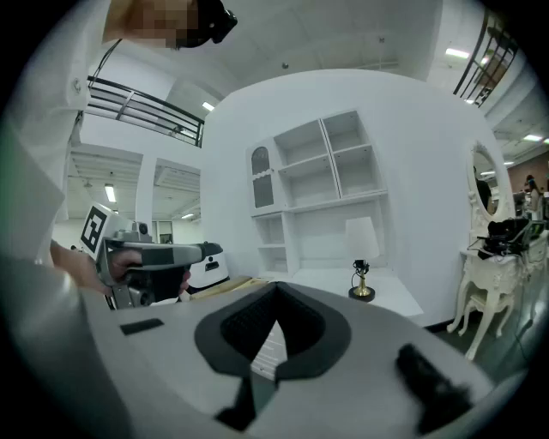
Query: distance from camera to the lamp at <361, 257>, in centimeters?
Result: 48 centimeters
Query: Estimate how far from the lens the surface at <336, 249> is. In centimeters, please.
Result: 99 centimeters
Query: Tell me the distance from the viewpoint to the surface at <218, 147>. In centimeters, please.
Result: 183 centimeters
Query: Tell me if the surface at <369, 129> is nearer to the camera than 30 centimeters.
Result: no
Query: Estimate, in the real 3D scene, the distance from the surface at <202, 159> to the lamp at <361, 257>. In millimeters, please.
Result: 2704 millimeters
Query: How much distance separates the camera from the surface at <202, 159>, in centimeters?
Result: 211 centimeters
